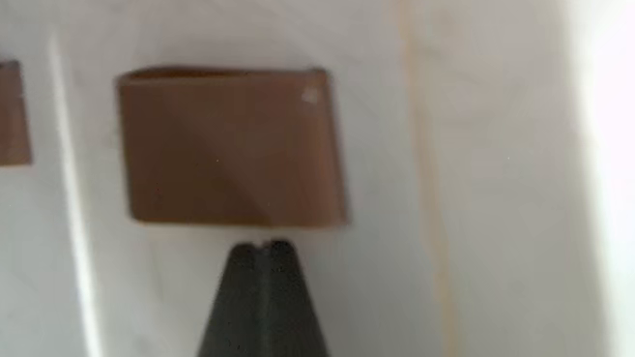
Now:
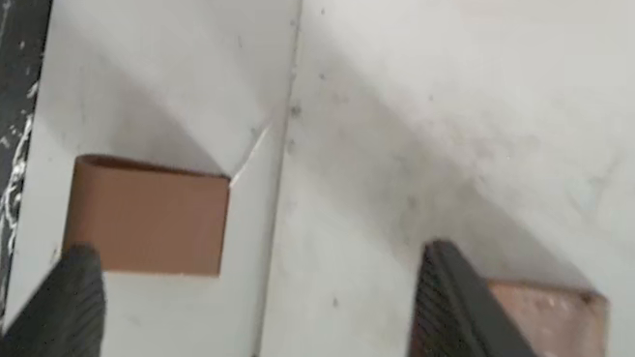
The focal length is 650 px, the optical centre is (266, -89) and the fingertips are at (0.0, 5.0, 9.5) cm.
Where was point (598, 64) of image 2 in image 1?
out of view
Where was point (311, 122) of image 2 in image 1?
out of view
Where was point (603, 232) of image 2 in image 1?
[10, 12]
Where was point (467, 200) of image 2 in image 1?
out of view
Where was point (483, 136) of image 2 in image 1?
out of view
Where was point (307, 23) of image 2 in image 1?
out of view
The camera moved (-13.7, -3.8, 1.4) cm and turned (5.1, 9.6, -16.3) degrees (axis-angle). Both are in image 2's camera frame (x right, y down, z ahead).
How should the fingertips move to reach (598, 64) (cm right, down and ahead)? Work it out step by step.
Match in image 1: out of view, so can't triangulate
Depth by eye ≈ 11.4 cm
Right of the camera ≈ 5.9 cm
Down from the camera ≈ 2.5 cm
Offset = (right, down, depth) - fingertips = (5.9, 2.5, 11.4) - (0.0, 5.0, 9.5) = (5.9, -2.5, 1.9) cm
Between the fingers? no
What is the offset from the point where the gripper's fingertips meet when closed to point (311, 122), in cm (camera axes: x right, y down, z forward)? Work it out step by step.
Match in image 1: out of view, so can't triangulate
Depth by eye ≈ 13.7 cm
Right of the camera ≈ 1.0 cm
Down from the camera ≈ 4.2 cm
Offset = (right, down, depth) - fingertips = (1.0, 4.2, 13.7) - (0.0, 5.0, 9.5) = (1.0, -0.8, 4.2) cm
Between the fingers? no
